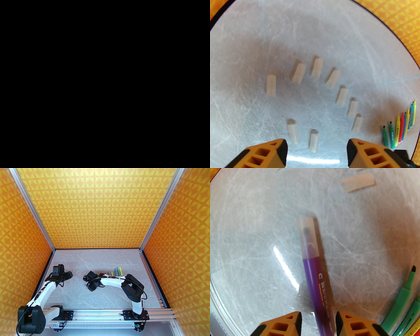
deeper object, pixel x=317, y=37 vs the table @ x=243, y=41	pixel x=317, y=37
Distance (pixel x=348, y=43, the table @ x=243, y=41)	0.24 metres
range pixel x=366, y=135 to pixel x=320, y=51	0.23 metres
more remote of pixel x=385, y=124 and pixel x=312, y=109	pixel x=385, y=124
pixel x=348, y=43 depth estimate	0.24 metres
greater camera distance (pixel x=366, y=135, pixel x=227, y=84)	pixel x=366, y=135
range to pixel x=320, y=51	0.22 metres
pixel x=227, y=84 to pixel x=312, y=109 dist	0.17 metres
